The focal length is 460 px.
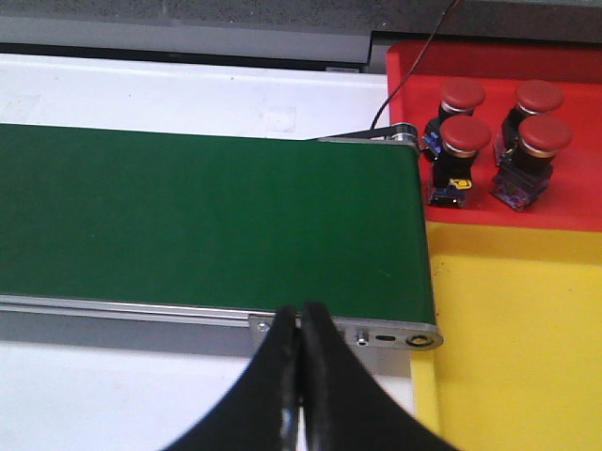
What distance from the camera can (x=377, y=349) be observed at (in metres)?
0.331

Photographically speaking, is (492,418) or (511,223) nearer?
(492,418)

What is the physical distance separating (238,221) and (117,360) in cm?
13.0

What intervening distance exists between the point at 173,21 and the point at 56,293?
0.339m

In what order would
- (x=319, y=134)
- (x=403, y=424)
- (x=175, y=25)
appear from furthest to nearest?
(x=175, y=25) → (x=319, y=134) → (x=403, y=424)

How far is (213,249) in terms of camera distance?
0.300 meters

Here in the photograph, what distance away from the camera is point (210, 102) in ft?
1.653

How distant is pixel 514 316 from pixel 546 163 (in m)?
0.123

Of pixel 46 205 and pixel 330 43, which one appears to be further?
pixel 330 43

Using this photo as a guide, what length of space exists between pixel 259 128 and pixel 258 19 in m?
0.115

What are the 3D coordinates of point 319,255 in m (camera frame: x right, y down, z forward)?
(0.014, 0.026, 0.298)

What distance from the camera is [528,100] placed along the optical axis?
385 millimetres

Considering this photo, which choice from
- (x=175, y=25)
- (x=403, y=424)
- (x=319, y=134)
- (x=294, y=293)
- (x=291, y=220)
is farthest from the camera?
(x=175, y=25)

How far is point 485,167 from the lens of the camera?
441 millimetres

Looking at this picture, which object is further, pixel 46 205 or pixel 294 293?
pixel 46 205

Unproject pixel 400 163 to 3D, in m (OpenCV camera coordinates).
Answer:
(0.077, -0.038, 0.348)

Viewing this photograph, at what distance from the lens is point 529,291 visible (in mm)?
355

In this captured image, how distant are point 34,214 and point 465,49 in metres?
0.440

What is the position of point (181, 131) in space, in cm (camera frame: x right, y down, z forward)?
(-12.0, -8.6, 47.5)

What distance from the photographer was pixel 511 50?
1.630 ft

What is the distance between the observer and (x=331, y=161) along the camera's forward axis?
350 mm

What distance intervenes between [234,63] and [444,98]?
0.873 ft

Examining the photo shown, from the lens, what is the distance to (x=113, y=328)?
1.116 feet
